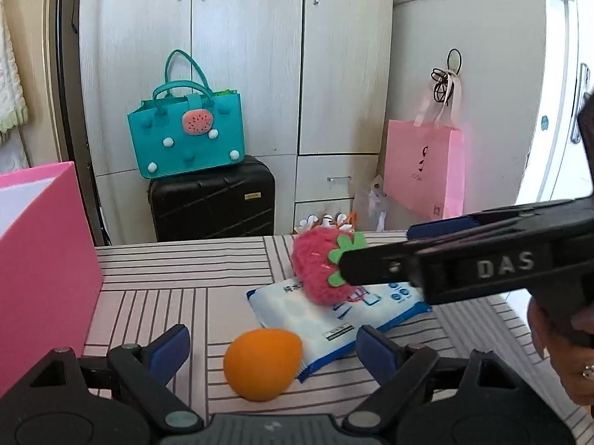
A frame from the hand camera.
Moving the pink paper bag at 423,175 horizontally to reach the orange soft ball at 262,363: right or left? -> left
Someone wants to drag the pink paper bag at 423,175 to the pink box at 27,266. Do they drag it right or left in the picture? -> left
would the orange soft ball at 262,363 travel farther from the camera or closer to it on its way to the pink paper bag at 423,175? -> farther
Can you tell whether the pink paper bag at 423,175 is farther from the camera or closer to it than the pack at 331,312? -> farther
